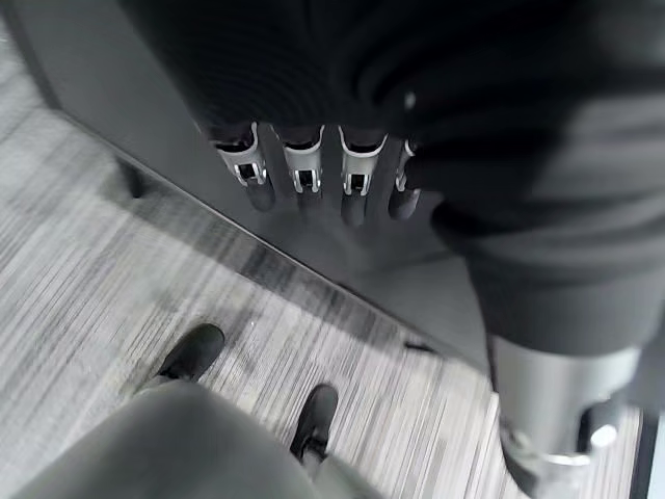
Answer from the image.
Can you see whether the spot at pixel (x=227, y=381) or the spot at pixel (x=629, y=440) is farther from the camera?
The spot at pixel (x=629, y=440)
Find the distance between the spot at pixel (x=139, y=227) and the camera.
0.565 meters
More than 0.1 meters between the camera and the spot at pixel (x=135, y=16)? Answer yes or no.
No
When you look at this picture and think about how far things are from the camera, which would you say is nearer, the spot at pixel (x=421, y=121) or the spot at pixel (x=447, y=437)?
The spot at pixel (x=421, y=121)
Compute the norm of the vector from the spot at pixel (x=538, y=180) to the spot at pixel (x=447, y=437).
0.828 meters
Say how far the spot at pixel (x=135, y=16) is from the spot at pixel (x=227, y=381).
0.595 meters
